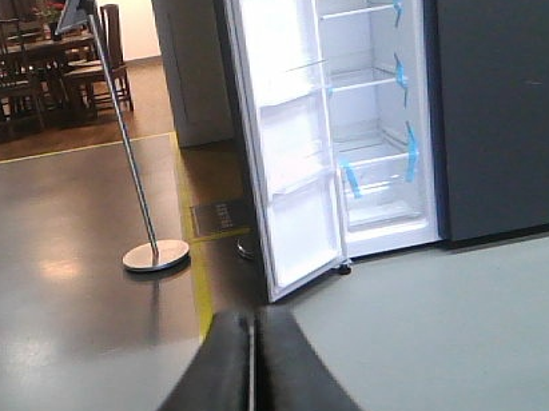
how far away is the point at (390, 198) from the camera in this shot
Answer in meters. roughly 2.392 meters
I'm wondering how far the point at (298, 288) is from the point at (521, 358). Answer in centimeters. roughly 76.6 centimeters
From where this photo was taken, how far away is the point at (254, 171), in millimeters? roughly 1925 millimeters
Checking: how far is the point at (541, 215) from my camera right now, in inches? roughly 93.7 inches
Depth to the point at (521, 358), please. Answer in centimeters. roughly 171.0 centimeters
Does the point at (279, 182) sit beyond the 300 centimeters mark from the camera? no
